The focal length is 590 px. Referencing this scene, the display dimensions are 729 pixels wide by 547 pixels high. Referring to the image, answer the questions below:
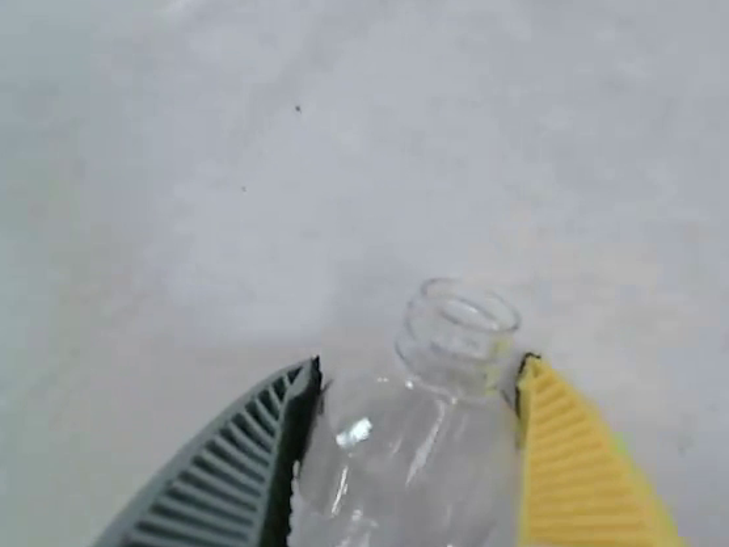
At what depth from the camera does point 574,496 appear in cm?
9.3

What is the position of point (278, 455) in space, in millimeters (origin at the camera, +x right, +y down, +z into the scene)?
(-14, 31, 100)

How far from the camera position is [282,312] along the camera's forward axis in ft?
0.500

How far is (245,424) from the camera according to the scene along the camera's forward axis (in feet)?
0.351

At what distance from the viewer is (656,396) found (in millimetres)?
139

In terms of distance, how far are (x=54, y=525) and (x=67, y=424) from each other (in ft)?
0.139

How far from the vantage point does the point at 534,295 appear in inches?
5.43

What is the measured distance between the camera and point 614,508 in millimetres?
89

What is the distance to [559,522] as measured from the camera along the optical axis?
89 millimetres

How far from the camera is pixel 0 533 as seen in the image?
0.202 meters

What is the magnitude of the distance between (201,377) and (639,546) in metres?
0.117

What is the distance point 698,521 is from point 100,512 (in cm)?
17.3

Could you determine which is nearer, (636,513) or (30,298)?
(636,513)

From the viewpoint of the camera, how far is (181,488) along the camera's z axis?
9.1cm

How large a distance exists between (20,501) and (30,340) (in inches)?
2.45

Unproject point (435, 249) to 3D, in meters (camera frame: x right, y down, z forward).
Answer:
(0.017, -0.006, 0.139)

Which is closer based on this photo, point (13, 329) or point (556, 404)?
point (556, 404)

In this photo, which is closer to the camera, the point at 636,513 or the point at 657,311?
the point at 636,513

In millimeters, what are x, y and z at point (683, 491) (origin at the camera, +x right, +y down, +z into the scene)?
(80, 55, 145)

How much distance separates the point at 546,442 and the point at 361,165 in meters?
0.071

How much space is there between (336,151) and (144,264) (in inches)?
2.36
